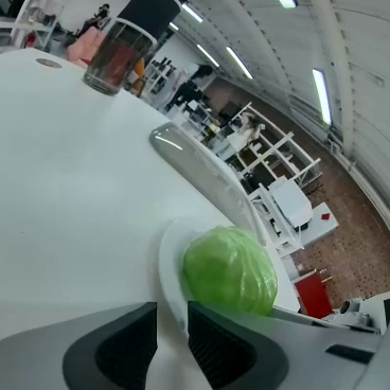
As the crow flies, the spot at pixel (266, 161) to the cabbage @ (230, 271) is 174.8 inches.
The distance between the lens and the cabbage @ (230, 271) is 4.2 inches.
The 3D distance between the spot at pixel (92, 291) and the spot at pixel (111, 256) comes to 1.1 inches.
